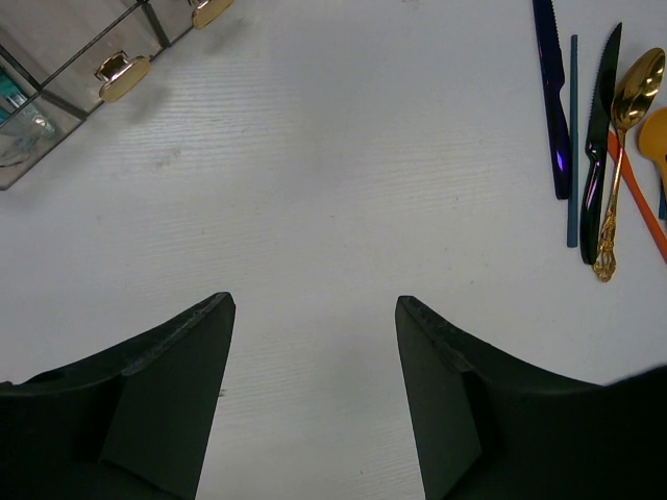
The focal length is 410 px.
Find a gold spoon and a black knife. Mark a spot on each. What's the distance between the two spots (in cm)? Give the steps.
Gold spoon: pixel (640, 83), depth ≈ 34.1 cm
Black knife: pixel (602, 93), depth ≈ 35.8 cm
Difference in the image plane ≈ 2.0 cm
Depth difference = 35.8 − 34.1 = 1.7 cm
Distance = √(difference in the image plane² + depth difference²) = √(2.0² + 1.7²) = 2.6 cm
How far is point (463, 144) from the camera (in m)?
0.344
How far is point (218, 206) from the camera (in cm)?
31.5
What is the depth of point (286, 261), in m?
0.327
